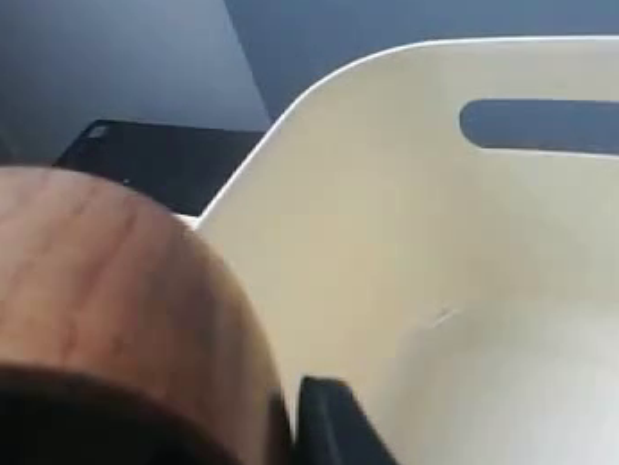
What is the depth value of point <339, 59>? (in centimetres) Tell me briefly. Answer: I'd estimate 86.3 cm.
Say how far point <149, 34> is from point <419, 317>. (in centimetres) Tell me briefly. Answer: Around 72.4 cm.
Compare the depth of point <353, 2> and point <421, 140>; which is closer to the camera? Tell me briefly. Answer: Should be point <421, 140>.
